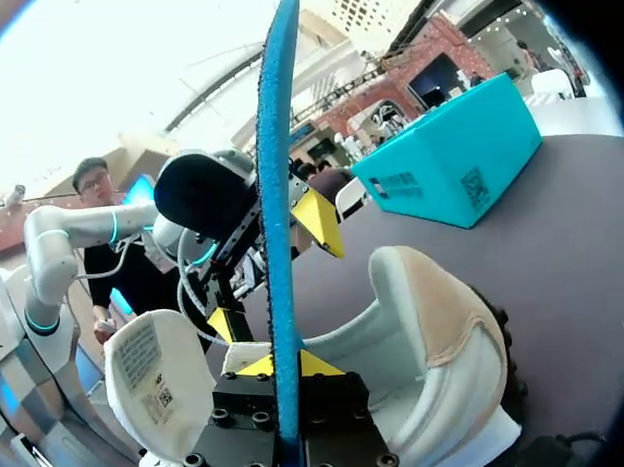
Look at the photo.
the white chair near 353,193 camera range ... 65.4 inches.
